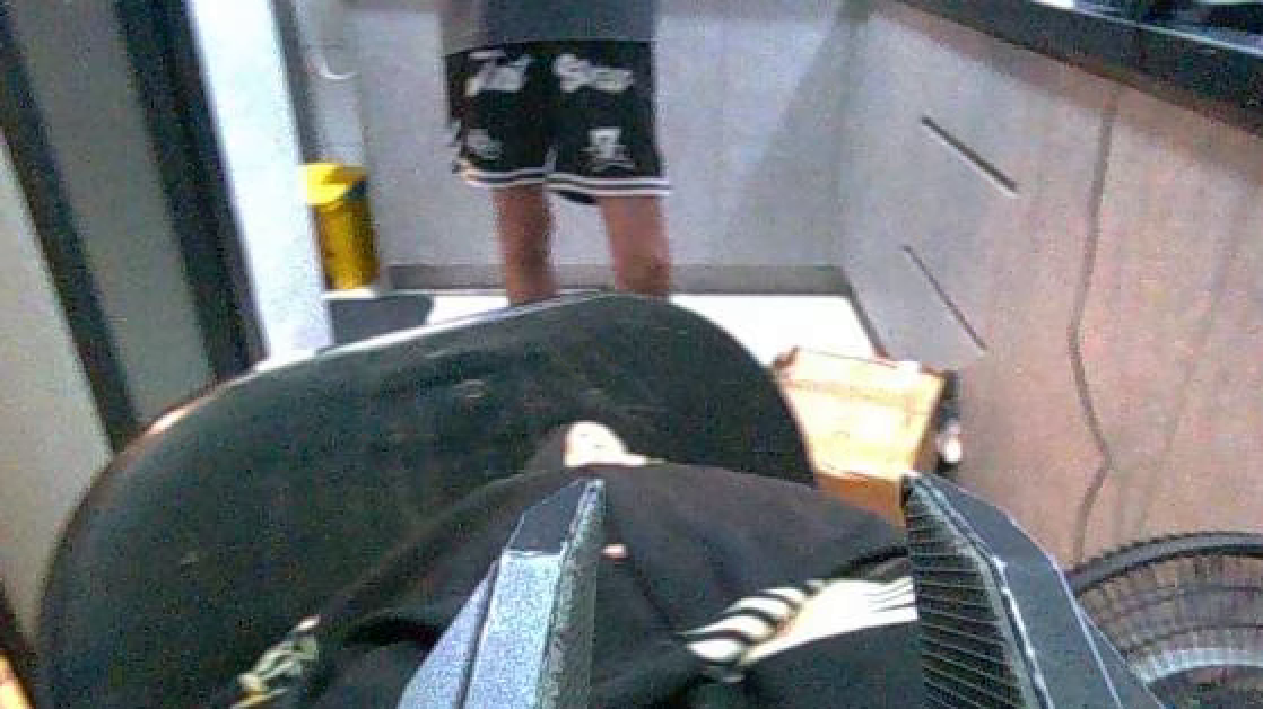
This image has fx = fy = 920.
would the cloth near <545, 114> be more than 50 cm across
no
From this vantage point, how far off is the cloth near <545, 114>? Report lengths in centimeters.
115.7 cm
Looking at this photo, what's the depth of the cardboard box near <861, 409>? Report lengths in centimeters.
126.2 cm
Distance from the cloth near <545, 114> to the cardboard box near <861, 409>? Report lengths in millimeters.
573 mm
